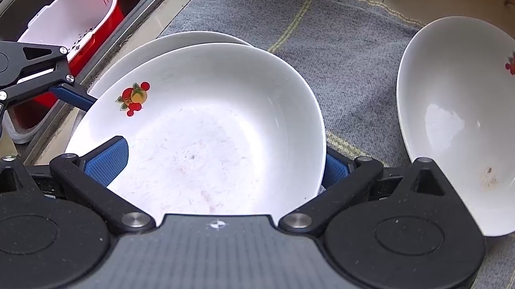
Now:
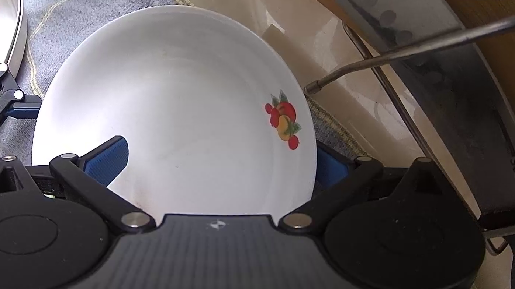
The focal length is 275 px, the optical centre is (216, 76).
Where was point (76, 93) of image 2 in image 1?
[411, 107]
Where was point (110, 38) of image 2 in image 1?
[419, 50]
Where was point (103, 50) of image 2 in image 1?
[416, 61]
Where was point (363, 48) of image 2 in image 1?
out of view
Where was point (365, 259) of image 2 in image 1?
on the gripper
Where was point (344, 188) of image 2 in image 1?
on the gripper
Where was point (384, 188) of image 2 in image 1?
on the gripper
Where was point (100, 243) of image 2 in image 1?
on the gripper
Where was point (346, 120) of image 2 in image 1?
out of view
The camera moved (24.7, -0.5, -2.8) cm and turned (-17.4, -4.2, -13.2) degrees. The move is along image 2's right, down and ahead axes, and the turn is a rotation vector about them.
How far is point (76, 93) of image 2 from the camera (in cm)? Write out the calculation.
In image 1: (411, 107)
Lens distortion: too large to triangulate
Depth by eye ~ 18.0 cm
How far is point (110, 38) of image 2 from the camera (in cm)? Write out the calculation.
In image 1: (419, 50)
Lens distortion: too large to triangulate
Depth by eye ~ 17.8 cm
